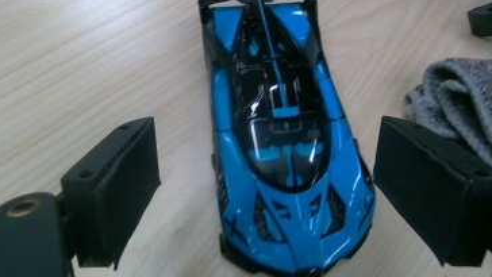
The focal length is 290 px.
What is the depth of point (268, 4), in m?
0.167
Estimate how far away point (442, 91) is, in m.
0.148
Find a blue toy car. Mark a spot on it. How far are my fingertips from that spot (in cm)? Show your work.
Where the fingertips would meet: at (263, 134), depth ≈ 11.4 cm
Blue toy car: at (296, 195), depth ≈ 12.2 cm
Ahead = object depth - fingertip depth = 12.2 - 11.4 = 0.8 cm
Right of the fingertips ≈ 1.5 cm
Down from the fingertips ≈ 2.6 cm
Total distance = sqrt(ahead^2 + right^2 + down^2) = sqrt(0.8^2 + 1.5^2 + 2.6^2) = 3.1 cm
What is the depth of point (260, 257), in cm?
11.6
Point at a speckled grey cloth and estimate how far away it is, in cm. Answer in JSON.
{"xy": [465, 103], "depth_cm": 14.6}
